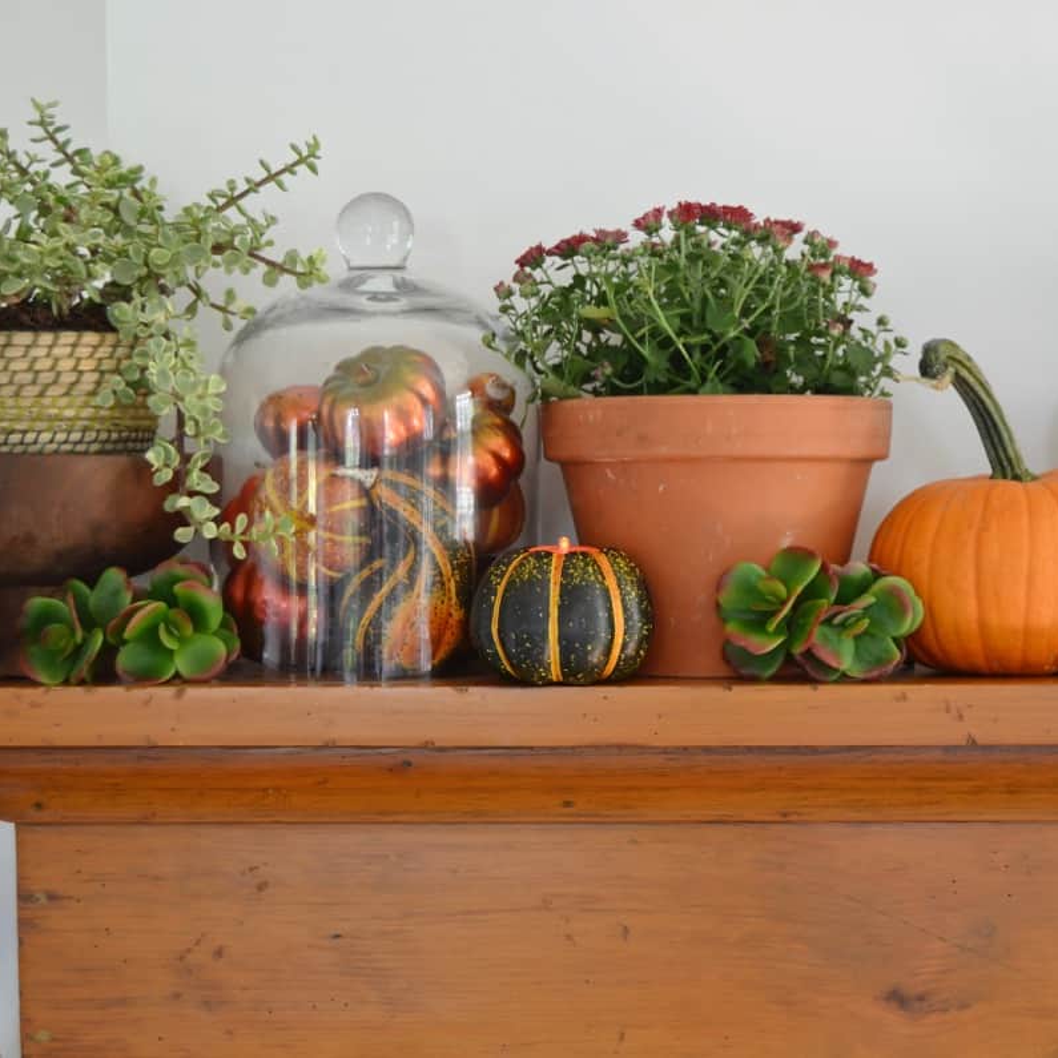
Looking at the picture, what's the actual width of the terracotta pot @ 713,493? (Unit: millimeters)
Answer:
Just about 180 millimeters.
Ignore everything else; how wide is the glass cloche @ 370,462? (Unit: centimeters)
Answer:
I'd put it at 17.7 centimeters.
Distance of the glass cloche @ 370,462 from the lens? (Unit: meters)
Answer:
It's about 1.257 meters away.
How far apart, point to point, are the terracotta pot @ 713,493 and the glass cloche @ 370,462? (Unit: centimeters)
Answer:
Just about 19.5 centimeters.
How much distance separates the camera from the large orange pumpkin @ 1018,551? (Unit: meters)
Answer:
It's about 1.230 meters away.
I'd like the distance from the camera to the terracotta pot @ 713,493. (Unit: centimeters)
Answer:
Approximately 125.6 centimeters.
